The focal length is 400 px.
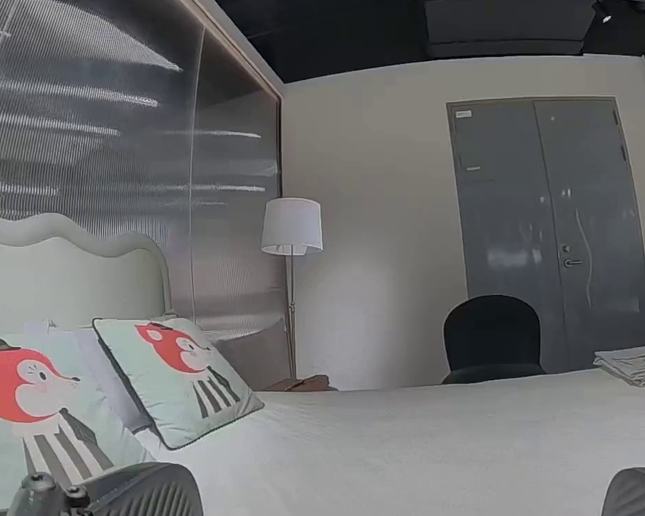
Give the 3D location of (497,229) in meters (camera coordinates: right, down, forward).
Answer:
(1.248, -0.222, 2.647)

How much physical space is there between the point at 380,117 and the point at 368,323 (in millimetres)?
1599

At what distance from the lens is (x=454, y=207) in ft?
9.018

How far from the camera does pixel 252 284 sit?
250.8cm

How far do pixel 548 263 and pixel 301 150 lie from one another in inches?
82.57

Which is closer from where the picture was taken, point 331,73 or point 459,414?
point 459,414

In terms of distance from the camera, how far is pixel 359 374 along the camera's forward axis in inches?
108.63

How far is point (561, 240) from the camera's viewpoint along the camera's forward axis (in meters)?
2.501

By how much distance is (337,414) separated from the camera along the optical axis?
3.355 ft

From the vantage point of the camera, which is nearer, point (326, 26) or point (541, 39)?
point (541, 39)

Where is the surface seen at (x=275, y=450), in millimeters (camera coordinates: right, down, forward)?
(-115, 408, 789)

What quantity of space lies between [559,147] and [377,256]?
5.377ft

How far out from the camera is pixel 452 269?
2.702 meters

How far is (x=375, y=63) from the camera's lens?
3.051m

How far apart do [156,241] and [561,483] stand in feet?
5.595

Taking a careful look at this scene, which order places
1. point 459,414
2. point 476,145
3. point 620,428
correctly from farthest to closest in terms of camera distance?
1. point 476,145
2. point 459,414
3. point 620,428

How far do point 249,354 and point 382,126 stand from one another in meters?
1.945

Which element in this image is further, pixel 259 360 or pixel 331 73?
pixel 331 73

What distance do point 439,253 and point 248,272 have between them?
1333 mm

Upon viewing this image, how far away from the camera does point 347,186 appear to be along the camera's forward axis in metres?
2.987

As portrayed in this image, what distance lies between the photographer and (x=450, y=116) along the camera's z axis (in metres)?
2.826

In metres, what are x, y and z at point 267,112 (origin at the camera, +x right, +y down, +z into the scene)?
(-0.467, -1.156, 3.047)

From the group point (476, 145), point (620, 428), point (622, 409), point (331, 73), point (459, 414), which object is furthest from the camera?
point (331, 73)
